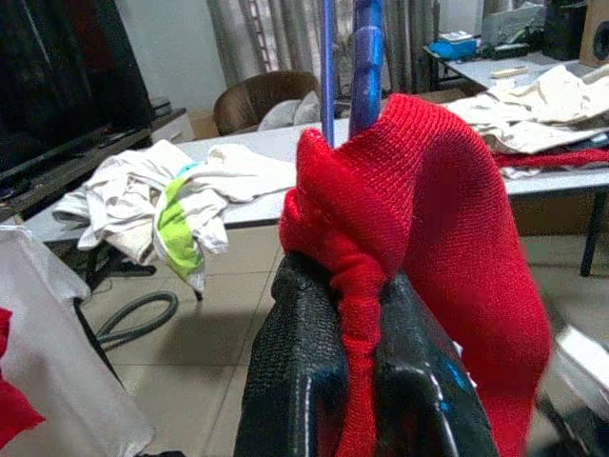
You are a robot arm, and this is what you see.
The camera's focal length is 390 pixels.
Depth to the surface at x=514, y=347, please. I need it in millimeters. Format: JSON

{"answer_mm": 109}

Work out whether the surface at x=203, y=196 or the surface at x=502, y=229 is the more distant one. Format: JSON

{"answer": "surface at x=203, y=196"}

Is the surface at x=91, y=194 nearer than 1800 mm to the camera or not? Format: JSON

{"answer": true}

Which is nearer to us in this shot, the surface at x=57, y=352 or the surface at x=347, y=269? Format: JSON

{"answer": "surface at x=347, y=269"}

